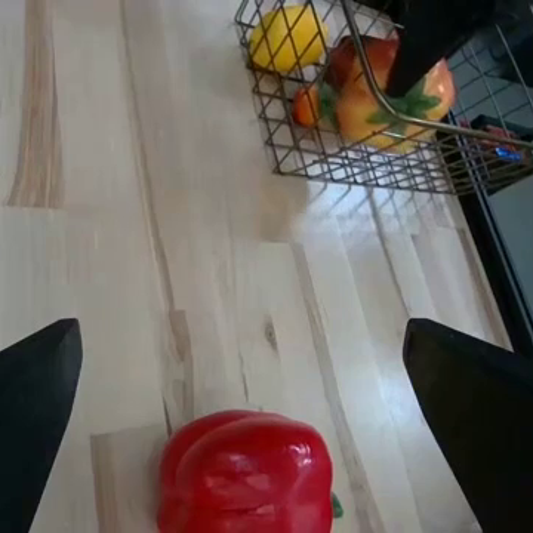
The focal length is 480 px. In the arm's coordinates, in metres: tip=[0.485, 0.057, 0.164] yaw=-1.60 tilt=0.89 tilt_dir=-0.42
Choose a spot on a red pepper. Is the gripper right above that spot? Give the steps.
Red pepper: at (245, 474)
Going straight down, the gripper lands at: (87, 426)
Offset right in the image ~ 0.058 m
Offset up in the image ~ -0.023 m
Image right, in the arm's axes = (cos(yaw), sin(yaw)) = (cos(-1.60), sin(-1.60)) = (-0.029, -1.000)
Image up, in the arm's axes = (-sin(yaw), cos(yaw)) = (1.000, -0.029)
Move = offset right * image right + offset up * image up = 0.058 * (-0.029, -1.000) + (-0.023) * (1.000, -0.029) = (-0.025, -0.057) m
Goal = tip + move = (0.485, 0.057) + (-0.025, -0.057) = (0.460, 0.000) m
Length of the move = sqrt((-0.025)**2 + (-0.057)**2) = 0.062 m
Lined up (within 0.02 m)? 0.062 >= 0.02, so no
